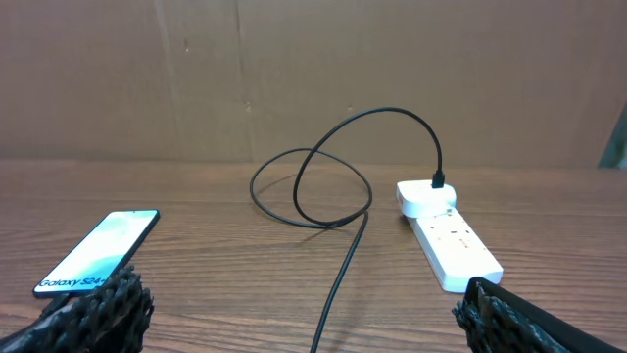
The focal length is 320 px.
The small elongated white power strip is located 29.7 cm from the end effector's fingertips.
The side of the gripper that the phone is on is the left.
